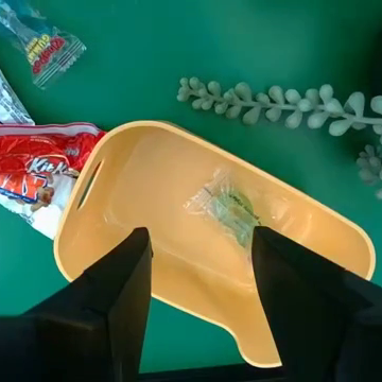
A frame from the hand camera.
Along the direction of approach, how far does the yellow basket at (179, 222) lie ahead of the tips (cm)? 11.4 cm or so.
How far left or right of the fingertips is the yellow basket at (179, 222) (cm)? My estimate is 0.3 cm left.
